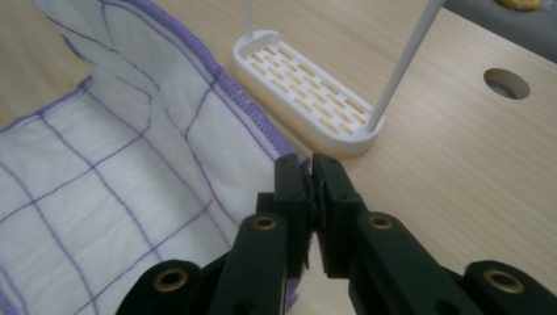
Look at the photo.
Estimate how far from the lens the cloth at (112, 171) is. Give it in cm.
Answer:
22.8cm
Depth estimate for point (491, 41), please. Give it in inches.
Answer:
14.0in
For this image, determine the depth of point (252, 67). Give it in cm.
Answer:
26.9cm
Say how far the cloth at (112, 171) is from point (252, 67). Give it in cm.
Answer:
15.1cm
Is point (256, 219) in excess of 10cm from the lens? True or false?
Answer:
False
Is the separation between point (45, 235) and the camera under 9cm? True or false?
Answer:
False
